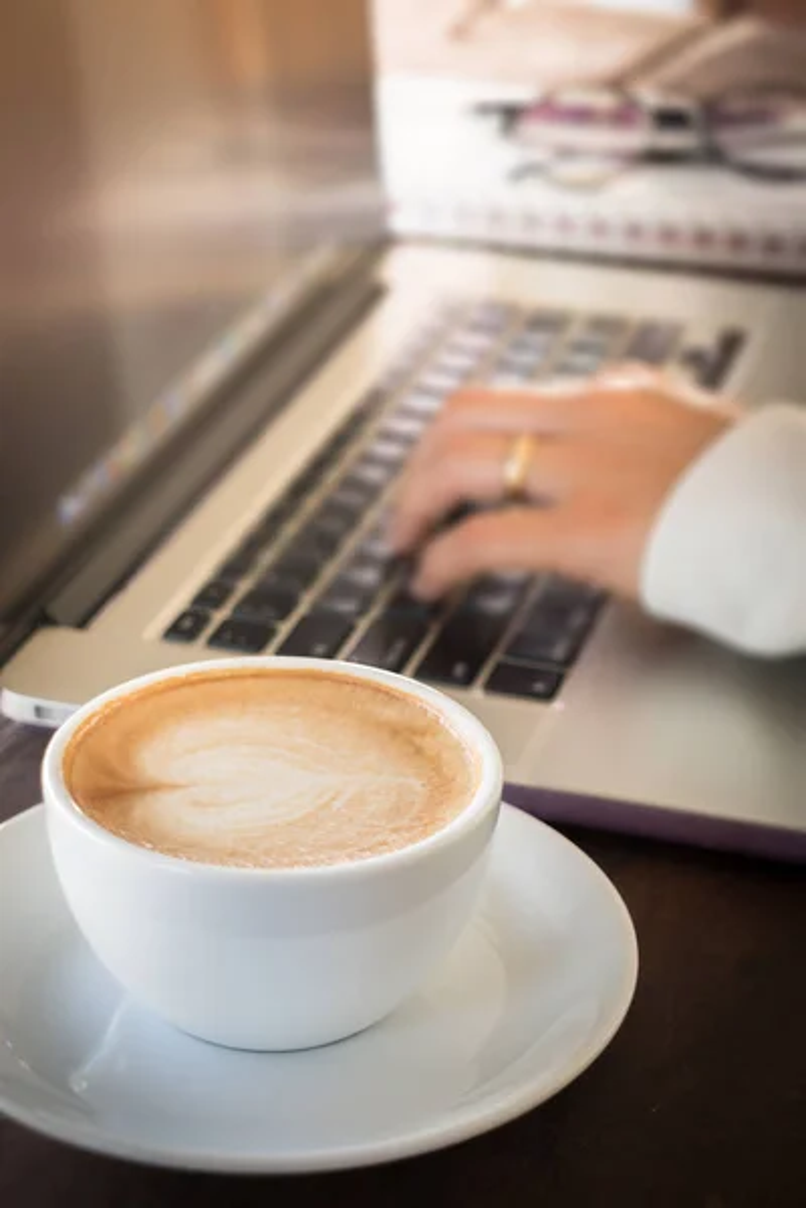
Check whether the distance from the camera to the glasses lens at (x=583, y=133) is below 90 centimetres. no
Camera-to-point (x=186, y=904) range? approximately 60.4 centimetres
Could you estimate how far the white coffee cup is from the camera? approximately 60.3 centimetres
